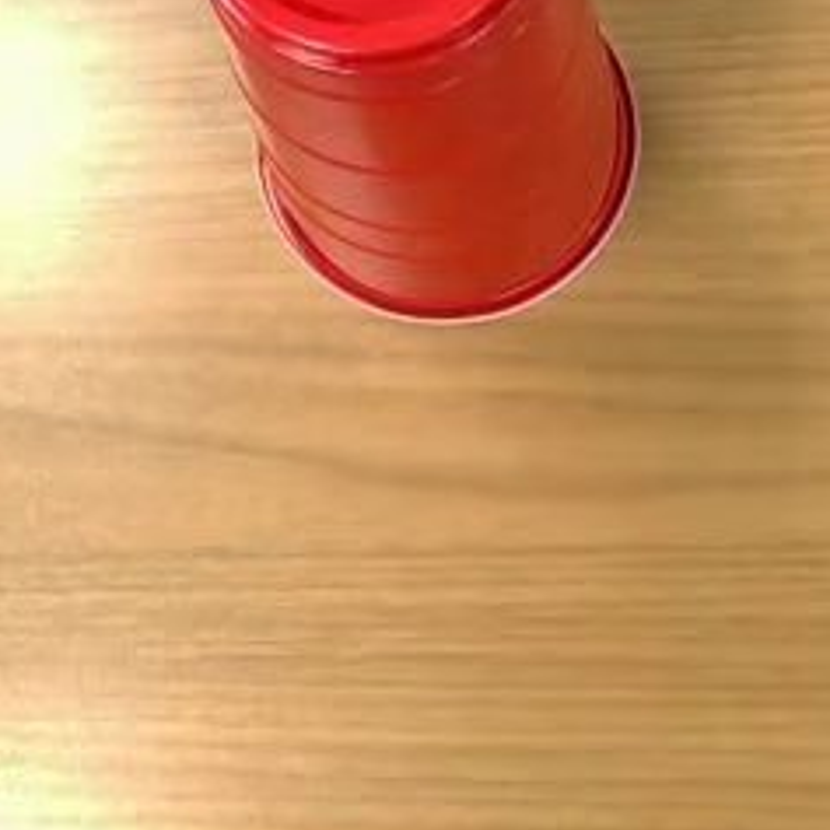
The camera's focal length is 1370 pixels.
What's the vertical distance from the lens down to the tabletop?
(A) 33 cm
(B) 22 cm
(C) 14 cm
A
